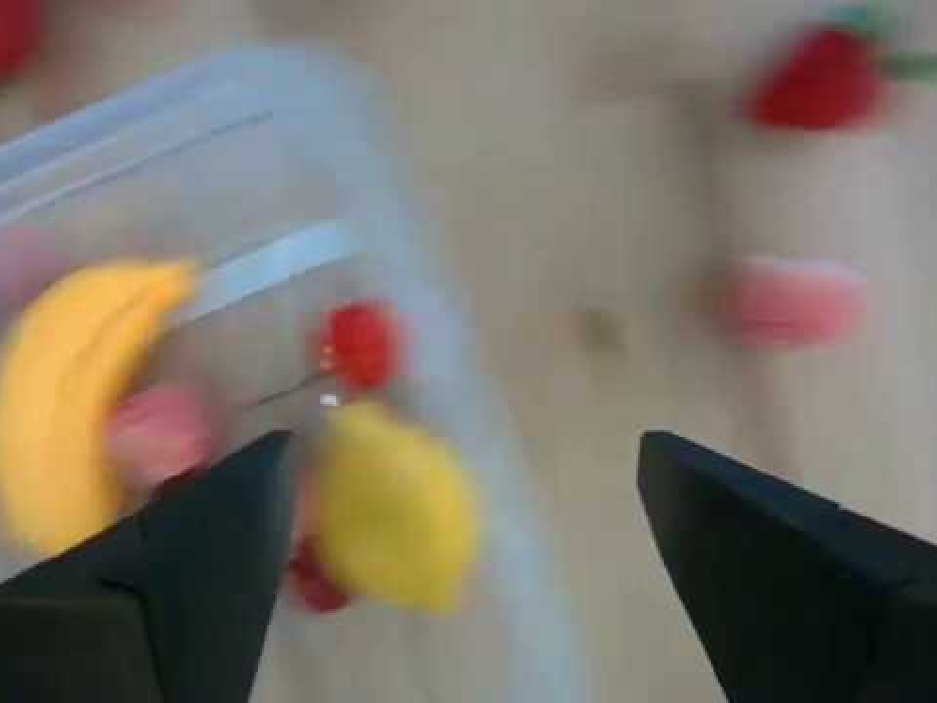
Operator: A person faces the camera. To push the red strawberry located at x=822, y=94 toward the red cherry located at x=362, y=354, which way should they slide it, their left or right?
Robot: right
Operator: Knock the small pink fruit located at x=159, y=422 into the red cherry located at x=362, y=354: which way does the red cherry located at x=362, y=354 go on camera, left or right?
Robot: right
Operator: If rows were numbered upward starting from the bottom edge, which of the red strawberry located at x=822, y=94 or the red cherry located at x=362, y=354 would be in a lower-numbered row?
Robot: the red cherry
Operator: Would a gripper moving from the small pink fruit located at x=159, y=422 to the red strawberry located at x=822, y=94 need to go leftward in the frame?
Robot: no
